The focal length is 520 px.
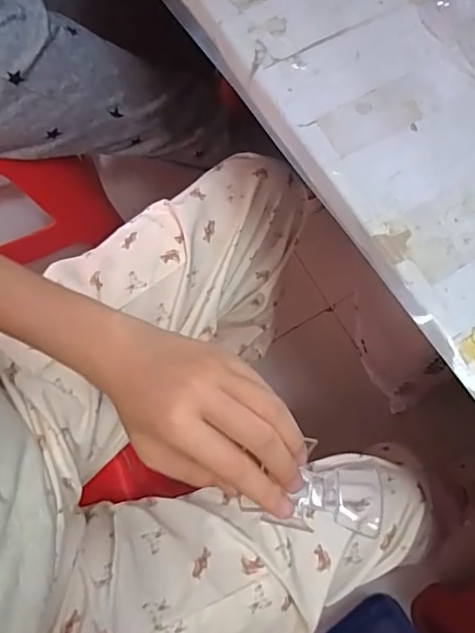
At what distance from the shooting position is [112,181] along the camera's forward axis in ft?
3.654

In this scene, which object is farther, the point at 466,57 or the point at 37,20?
the point at 37,20

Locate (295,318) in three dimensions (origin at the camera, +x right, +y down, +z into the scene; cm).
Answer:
(12.5, -0.7, 109.6)

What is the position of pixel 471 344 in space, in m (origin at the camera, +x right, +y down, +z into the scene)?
(0.153, 0.015, 0.335)

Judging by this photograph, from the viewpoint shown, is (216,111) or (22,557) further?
(216,111)

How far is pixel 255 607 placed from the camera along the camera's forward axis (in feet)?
1.643

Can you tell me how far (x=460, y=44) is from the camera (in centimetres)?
38.8

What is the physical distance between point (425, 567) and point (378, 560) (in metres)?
0.528

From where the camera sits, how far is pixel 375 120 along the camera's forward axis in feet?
1.233

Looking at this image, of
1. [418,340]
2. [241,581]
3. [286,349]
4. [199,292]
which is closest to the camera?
[241,581]

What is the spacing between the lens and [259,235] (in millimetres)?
587

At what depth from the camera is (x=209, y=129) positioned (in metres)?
0.825

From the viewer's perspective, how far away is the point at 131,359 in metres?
0.302

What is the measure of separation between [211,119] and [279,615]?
67.1cm

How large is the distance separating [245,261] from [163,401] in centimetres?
33.5

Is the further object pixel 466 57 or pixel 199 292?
pixel 199 292

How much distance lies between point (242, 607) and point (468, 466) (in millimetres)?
655

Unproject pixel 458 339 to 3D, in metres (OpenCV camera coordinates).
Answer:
(0.145, 0.012, 0.337)

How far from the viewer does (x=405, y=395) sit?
1010 millimetres

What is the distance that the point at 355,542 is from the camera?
53.5 cm

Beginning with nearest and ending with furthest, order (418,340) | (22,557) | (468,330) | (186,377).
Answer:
1. (186,377)
2. (468,330)
3. (22,557)
4. (418,340)

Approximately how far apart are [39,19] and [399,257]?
540 mm

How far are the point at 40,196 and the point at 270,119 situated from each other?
0.582 meters
